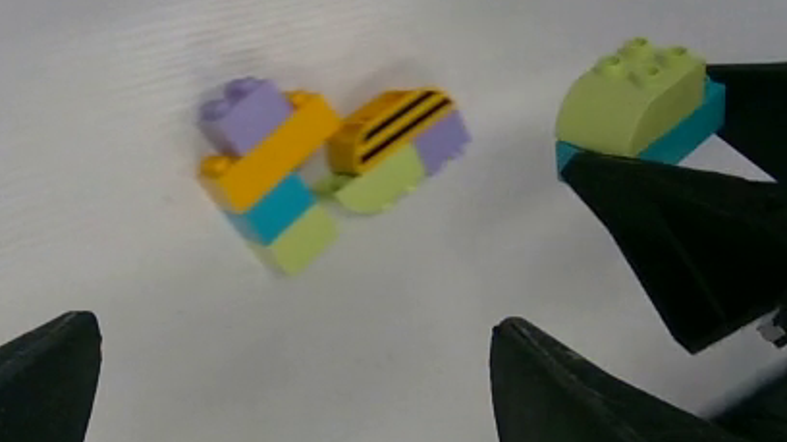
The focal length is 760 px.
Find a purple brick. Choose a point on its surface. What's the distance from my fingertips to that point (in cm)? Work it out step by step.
Where the fingertips would meet: pixel (288, 331), depth ≈ 14.9 cm
Purple brick: pixel (249, 109), depth ≈ 32.4 cm
Ahead = object depth - fingertip depth = 32.4 - 14.9 = 17.5 cm
Right of the fingertips ≈ -2.3 cm
Down from the fingertips ≈ -7.5 cm
Total distance = √(ahead² + right² + down²) = √(17.5² + (-2.3)² + (-7.5)²) = 19.2 cm
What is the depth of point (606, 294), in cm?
47.6
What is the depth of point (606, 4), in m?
0.447
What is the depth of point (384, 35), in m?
0.384
